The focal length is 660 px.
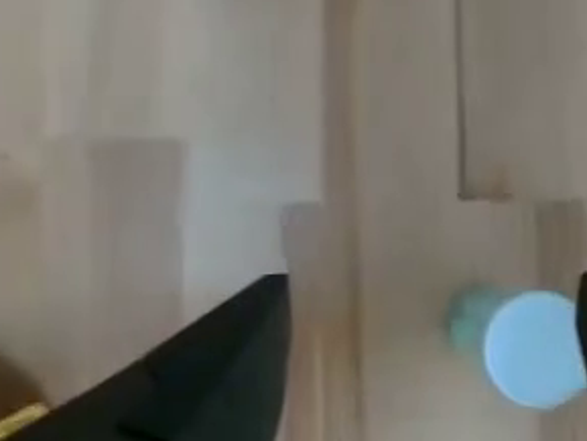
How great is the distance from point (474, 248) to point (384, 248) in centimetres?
2.9

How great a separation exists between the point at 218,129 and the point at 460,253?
0.285ft

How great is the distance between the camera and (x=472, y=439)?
0.205 m

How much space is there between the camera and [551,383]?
0.146 metres

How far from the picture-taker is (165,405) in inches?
2.65

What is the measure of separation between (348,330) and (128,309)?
0.068m

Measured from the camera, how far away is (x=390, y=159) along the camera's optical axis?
0.700ft

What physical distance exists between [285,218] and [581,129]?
0.102m

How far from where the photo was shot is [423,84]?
0.704 ft

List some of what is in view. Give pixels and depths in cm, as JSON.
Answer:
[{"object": "small pale-blue capped vial", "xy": [518, 340], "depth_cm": 14.7}]

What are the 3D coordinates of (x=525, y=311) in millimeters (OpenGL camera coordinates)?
(53, -21, -148)

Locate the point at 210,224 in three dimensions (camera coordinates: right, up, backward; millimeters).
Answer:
(-25, -1, -215)

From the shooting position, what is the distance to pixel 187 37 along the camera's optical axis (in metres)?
0.220

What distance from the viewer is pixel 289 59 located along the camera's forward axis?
8.57 inches

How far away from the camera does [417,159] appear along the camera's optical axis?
213 mm

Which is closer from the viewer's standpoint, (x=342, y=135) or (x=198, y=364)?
(x=198, y=364)

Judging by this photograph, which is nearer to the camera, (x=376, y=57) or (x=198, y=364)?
(x=198, y=364)
